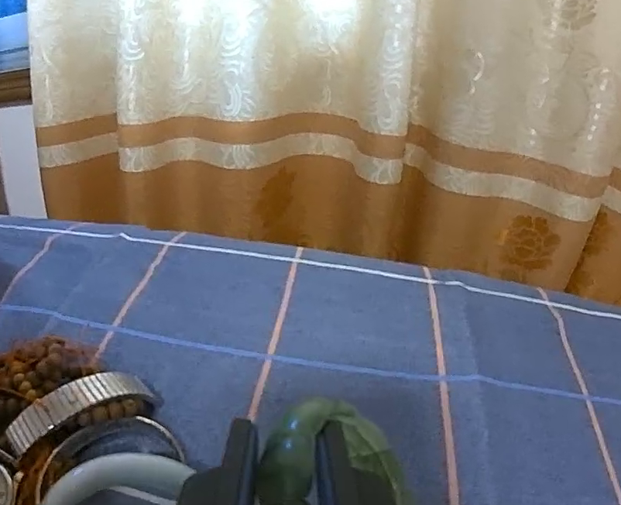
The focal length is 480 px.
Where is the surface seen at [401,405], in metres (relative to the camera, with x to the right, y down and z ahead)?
(0.044, 0.072, 0.215)

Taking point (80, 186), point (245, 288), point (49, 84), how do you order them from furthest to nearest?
point (80, 186) → point (49, 84) → point (245, 288)

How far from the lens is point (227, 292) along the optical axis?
11.08 inches

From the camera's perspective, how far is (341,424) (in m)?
0.114

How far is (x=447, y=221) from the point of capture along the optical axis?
2.133ft

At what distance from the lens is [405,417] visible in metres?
0.209

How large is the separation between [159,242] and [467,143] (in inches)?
17.36

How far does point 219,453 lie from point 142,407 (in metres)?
0.040

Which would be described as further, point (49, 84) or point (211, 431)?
point (49, 84)

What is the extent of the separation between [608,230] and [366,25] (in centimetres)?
48.1

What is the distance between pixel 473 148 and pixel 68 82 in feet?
1.909

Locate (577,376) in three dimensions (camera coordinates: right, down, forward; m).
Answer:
(0.159, 0.068, 0.242)

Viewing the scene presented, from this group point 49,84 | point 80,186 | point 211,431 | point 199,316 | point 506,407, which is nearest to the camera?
point 211,431

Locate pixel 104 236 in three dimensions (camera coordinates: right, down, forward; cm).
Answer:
(-15.1, -1.5, 32.8)

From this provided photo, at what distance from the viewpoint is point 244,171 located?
635 millimetres

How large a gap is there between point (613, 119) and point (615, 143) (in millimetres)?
37

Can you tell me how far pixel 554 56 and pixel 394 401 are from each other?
0.536m

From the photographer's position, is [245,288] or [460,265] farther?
[460,265]

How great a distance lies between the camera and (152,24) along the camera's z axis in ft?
1.755

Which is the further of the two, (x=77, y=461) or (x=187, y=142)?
(x=187, y=142)

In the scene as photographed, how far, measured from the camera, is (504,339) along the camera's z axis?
0.266 metres

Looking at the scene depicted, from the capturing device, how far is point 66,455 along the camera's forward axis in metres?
0.161

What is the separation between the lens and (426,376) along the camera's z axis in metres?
0.233
